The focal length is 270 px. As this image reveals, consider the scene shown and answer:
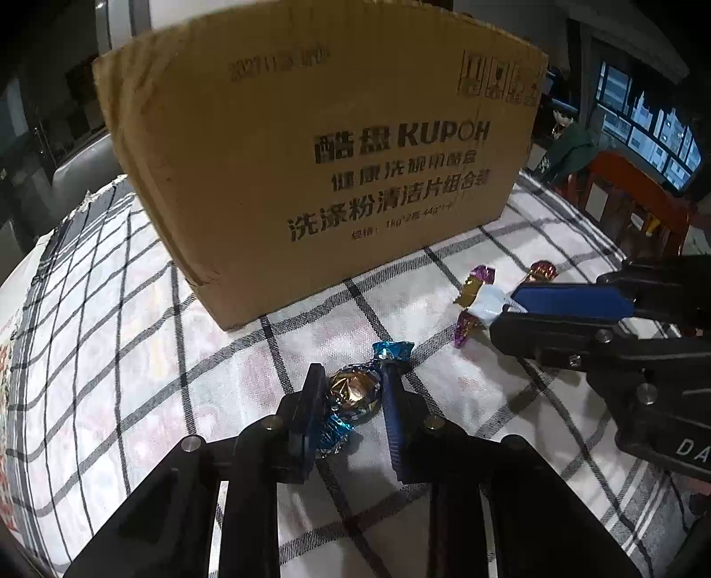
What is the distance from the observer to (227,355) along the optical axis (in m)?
0.140

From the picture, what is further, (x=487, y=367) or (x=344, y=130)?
(x=487, y=367)

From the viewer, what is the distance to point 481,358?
135 mm

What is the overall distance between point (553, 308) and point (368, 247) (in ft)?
0.338

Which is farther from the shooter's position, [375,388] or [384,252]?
[384,252]

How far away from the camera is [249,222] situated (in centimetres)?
10.1

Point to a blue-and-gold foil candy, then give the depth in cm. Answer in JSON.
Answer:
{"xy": [355, 389], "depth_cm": 11.1}

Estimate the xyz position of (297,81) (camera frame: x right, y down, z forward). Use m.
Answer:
(-0.018, -0.071, 0.066)

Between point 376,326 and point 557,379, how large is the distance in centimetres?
11.6

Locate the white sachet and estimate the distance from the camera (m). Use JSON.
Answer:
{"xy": [486, 303], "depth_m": 0.105}

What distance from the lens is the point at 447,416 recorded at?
0.118 metres

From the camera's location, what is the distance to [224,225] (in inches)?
3.76

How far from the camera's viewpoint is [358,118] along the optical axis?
87mm

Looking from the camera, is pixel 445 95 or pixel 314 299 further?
pixel 314 299

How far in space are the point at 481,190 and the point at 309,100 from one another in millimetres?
135

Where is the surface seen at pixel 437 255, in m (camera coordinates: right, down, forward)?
(0.059, -0.033, 0.182)

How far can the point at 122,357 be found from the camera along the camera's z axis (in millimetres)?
136

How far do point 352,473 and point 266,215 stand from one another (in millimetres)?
116

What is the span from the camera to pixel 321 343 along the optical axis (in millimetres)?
144
